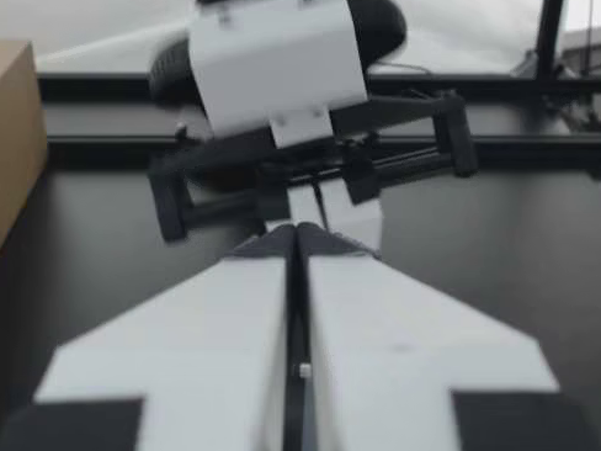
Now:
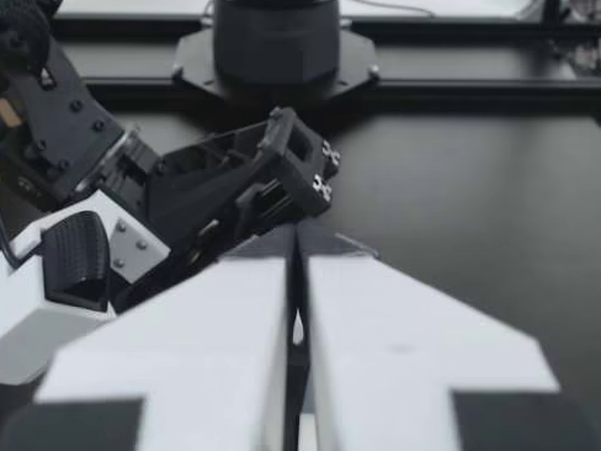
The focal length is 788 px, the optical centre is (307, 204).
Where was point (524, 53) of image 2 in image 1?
[519, 109]
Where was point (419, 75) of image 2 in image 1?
[417, 131]
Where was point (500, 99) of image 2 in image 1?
[497, 154]
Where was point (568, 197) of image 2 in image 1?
[565, 251]
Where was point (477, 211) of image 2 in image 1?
[475, 265]
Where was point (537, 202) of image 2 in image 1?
[534, 256]
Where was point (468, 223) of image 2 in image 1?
[467, 277]
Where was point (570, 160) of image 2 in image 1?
[566, 214]
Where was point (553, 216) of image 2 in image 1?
[550, 269]
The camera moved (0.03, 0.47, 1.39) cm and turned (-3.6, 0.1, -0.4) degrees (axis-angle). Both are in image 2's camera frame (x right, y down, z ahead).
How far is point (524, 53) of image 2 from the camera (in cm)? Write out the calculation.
In image 1: (519, 109)
Lens distortion: small
Without the rotation = (519, 109) rotated by (3.6, -0.1, 0.4) degrees = (520, 60)
Disparity in y = 60 - 53 = 7 px, too small to triangulate
Depth by eye ≈ 86.1 cm
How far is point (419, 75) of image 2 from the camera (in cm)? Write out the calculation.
In image 1: (417, 131)
Lens distortion: small
Without the rotation = (417, 131) rotated by (3.6, -0.1, 0.4) degrees = (417, 82)
Disparity in y = 82 - 75 = 7 px, too small to triangulate
Depth by eye ≈ 81.1 cm
